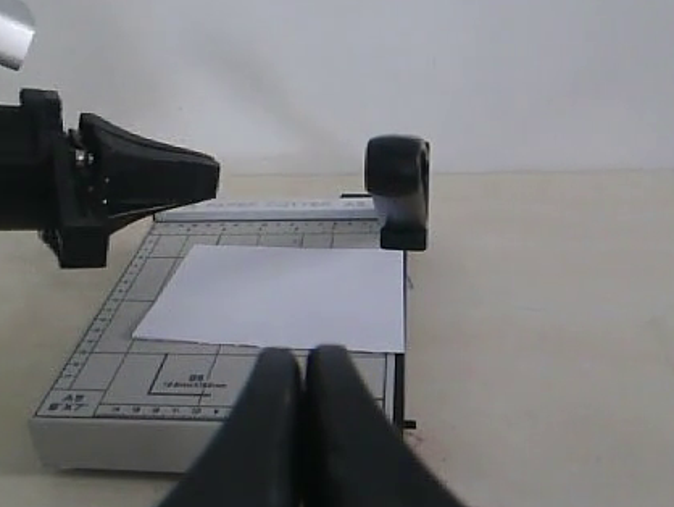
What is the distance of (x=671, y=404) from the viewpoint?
1.405 feet

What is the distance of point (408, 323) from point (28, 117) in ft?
0.841

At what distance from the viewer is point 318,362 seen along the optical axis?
0.370 ft

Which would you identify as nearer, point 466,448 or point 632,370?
point 466,448

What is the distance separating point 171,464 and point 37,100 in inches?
7.30

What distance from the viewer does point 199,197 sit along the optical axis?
40.7 cm

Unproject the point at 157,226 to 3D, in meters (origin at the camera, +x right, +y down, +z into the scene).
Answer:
(-0.126, -0.019, 0.554)

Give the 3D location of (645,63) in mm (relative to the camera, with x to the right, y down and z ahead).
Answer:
(242, -149, 627)

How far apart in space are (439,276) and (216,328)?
6.77 inches

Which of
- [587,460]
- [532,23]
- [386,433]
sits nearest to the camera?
[386,433]

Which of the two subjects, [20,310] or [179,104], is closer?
[20,310]

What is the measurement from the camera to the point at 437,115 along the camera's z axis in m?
0.667

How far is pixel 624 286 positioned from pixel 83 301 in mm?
359

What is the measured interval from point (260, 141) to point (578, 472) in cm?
40.8

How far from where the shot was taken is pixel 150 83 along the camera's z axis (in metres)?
0.679

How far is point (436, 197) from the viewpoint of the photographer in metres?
0.651

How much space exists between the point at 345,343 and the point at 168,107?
0.353 m

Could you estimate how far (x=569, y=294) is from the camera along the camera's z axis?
51.9 centimetres

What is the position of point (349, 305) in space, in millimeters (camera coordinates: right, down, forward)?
(7, 29, 453)

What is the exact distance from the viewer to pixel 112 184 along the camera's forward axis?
1.227ft

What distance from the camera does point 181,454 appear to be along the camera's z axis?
1.274 feet

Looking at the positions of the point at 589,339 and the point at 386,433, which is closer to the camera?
the point at 386,433

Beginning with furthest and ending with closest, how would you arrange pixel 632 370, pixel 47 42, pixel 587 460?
pixel 47 42, pixel 632 370, pixel 587 460
